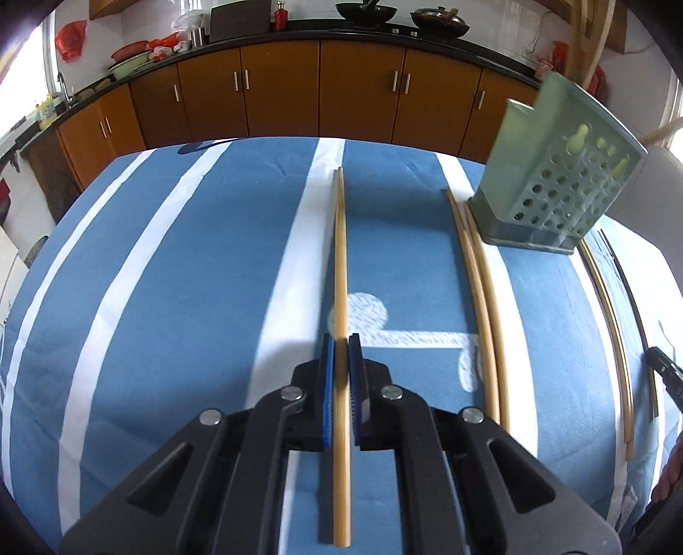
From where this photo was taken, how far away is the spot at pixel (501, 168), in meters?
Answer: about 0.154 meters
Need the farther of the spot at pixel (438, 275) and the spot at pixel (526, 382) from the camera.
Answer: the spot at pixel (438, 275)
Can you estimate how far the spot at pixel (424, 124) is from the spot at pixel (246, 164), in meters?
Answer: about 1.201 meters
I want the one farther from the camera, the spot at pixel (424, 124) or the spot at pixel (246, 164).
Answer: the spot at pixel (424, 124)
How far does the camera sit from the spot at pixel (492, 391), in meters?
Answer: about 0.112 meters
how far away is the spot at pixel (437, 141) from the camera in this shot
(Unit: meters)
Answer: about 1.157 meters
